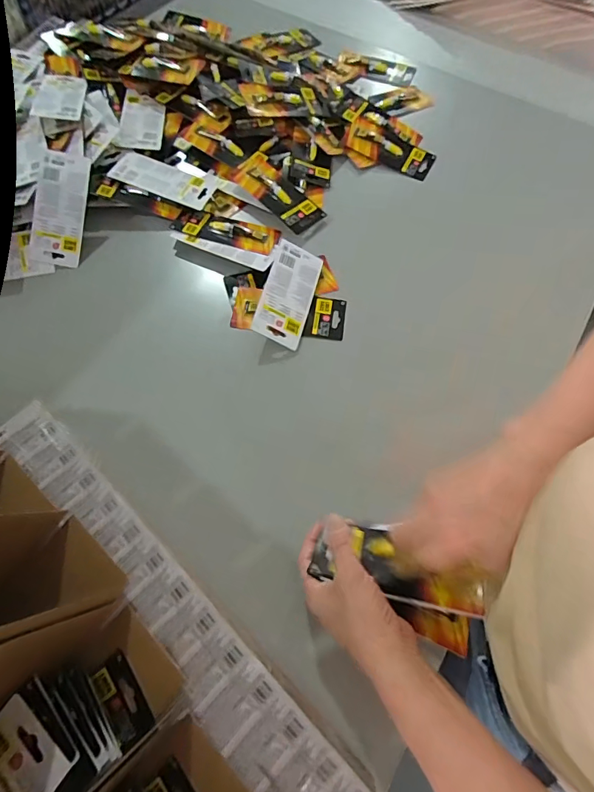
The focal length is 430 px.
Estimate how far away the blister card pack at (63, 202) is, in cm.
62.8
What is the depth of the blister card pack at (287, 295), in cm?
60.2
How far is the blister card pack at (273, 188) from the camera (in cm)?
68.6
